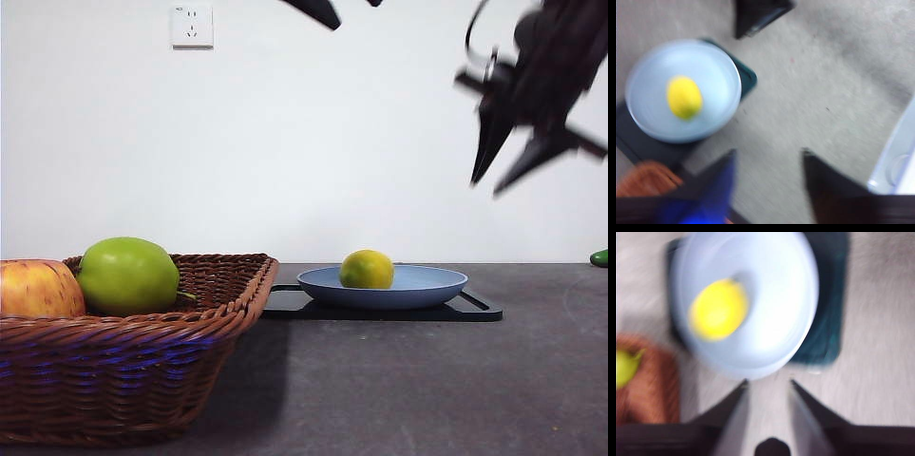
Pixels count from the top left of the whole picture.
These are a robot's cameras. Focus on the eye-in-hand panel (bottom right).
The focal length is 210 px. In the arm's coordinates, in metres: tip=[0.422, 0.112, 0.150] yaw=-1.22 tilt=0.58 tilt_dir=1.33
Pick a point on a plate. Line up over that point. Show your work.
Plate: pixel (784, 302)
Spot straight below the gripper: (823, 364)
Error right in the image: about -0.043 m
Error up in the image: about 0.070 m
Image right, in the arm's axes = (cos(yaw), sin(yaw)) = (cos(-1.22), sin(-1.22)) = (0.344, -0.939)
Image up, in the arm's axes = (-sin(yaw), cos(yaw)) = (0.939, 0.344)
Move = error right * image right + error up * image up = -0.043 * (0.344, -0.939) + 0.070 * (0.939, 0.344) = (0.051, 0.064) m
Target = tip + move = (0.422, 0.112) + (0.051, 0.064) = (0.473, 0.176) m
Distance to move = sqrt(0.051^2 + 0.064^2) = 0.082 m
Lined up before moving (within 0.02 m)? 0.082 >= 0.02, so no
